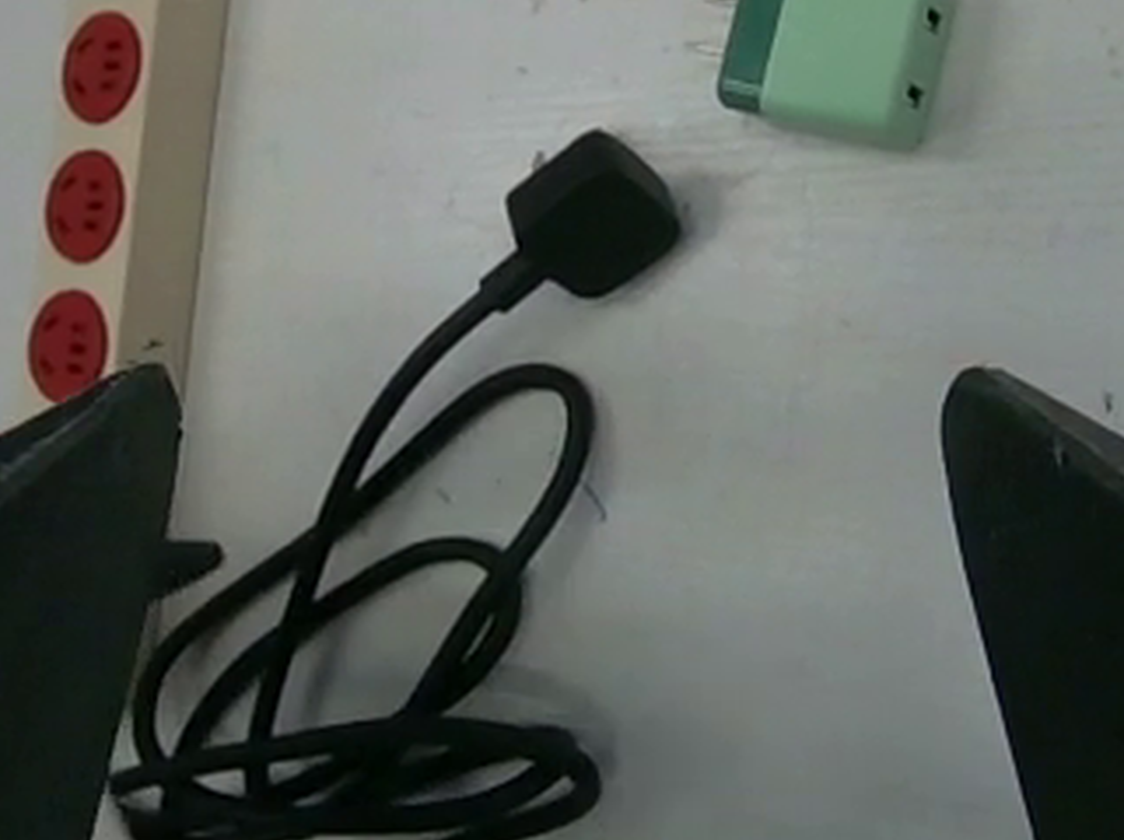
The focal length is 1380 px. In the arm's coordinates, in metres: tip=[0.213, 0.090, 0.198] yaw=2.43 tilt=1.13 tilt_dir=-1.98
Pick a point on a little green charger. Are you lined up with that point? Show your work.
Little green charger: at (842, 43)
Spot straight below the gripper: (1024, 428)
Gap right in the picture ≈ -0.028 m
Gap up in the picture ≈ 0.086 m
Picture right, in the arm's axes = (cos(yaw), sin(yaw)) = (cos(2.43), sin(2.43)) = (-0.757, 0.653)
Picture up, in the arm's axes = (-sin(yaw), cos(yaw)) = (-0.653, -0.757)
Move = gap right * picture right + gap up * picture up = -0.028 * (-0.757, 0.653) + 0.086 * (-0.653, -0.757) = (-0.035, -0.083) m
Goal = tip + move = (0.213, 0.090) + (-0.035, -0.083) = (0.178, 0.007) m
Length of the move = sqrt((-0.035)^2 + (-0.083)^2) = 0.090 m
Lined up (within 0.02 m)? 0.090 >= 0.02, so no
